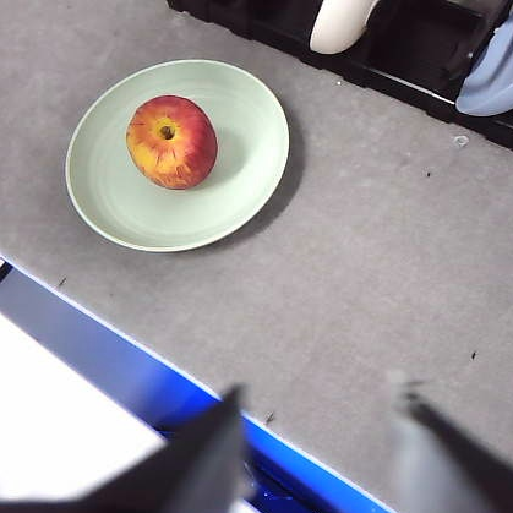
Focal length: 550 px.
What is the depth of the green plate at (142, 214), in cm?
48.5
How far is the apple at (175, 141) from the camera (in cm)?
44.1
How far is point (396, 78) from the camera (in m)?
0.496
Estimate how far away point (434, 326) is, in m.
0.434
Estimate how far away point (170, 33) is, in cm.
56.6
